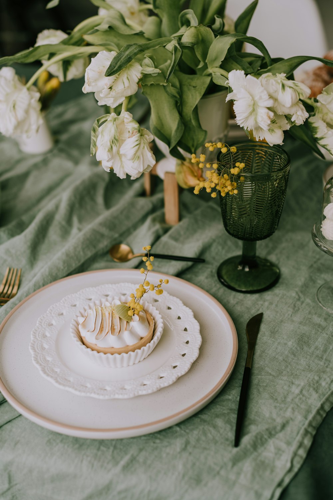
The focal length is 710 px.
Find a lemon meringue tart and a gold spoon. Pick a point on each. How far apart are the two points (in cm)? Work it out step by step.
Lemon meringue tart: pixel (114, 329), depth: about 76.5 cm
Gold spoon: pixel (129, 255), depth: about 99.5 cm
Offset across the image: about 7.9 cm
Depth offset = 99.5 - 76.5 = 23.0 cm
Total distance = sqrt(offset across the image^2 + depth offset^2) = sqrt(7.9^2 + 23.0^2) = 24.3 cm
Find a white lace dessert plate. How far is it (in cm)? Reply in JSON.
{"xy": [107, 379], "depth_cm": 75.2}
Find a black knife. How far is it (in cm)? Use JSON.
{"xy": [247, 369], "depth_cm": 77.8}
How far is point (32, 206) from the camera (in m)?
1.13
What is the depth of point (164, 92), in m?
0.89
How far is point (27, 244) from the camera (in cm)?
100.2
